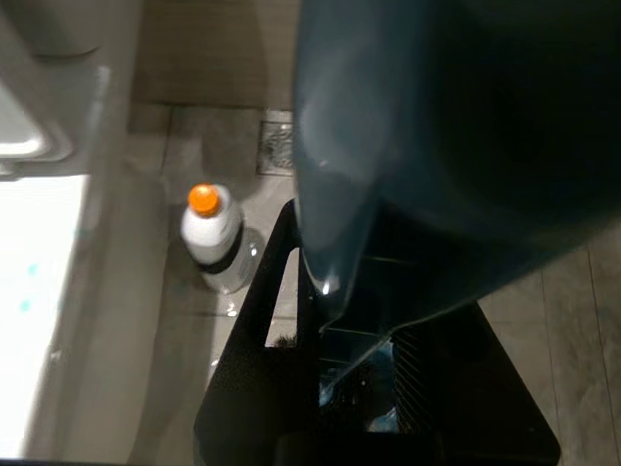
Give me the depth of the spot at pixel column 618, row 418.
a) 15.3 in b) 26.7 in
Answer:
b
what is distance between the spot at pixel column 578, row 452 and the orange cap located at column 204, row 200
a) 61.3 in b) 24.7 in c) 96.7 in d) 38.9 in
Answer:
b
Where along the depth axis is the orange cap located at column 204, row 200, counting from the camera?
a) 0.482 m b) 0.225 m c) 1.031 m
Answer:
a
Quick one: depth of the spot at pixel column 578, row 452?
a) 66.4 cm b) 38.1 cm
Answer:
a
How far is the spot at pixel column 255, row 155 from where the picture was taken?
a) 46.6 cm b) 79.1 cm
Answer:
b
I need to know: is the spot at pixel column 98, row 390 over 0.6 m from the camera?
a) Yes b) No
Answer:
b
